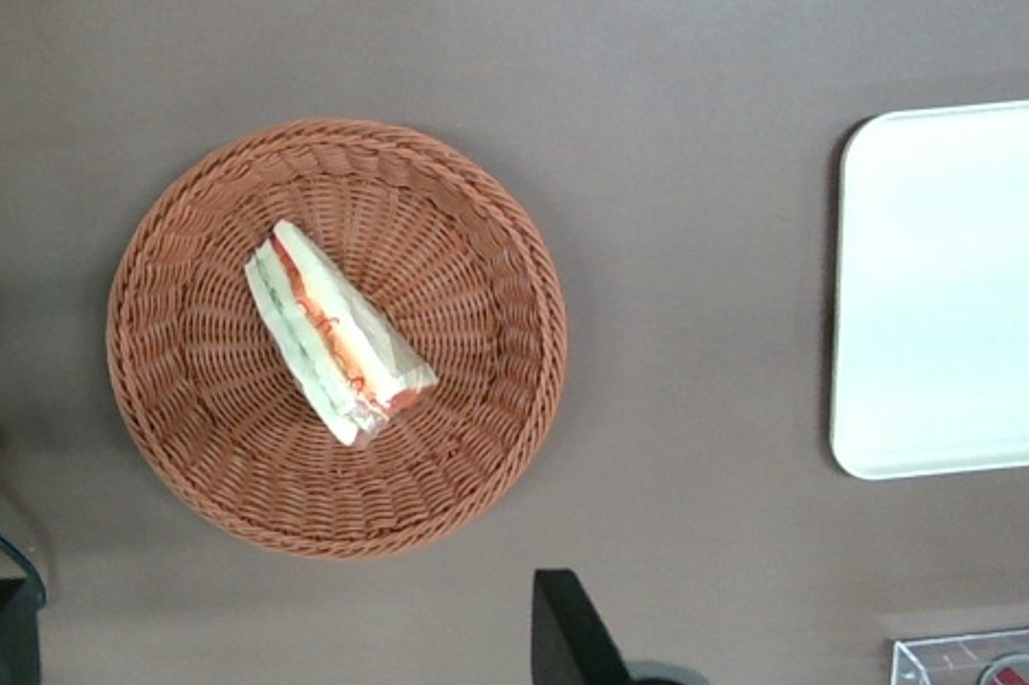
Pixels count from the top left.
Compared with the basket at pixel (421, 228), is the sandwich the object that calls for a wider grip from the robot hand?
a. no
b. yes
a
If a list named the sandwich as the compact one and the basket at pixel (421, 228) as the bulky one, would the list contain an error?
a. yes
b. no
b
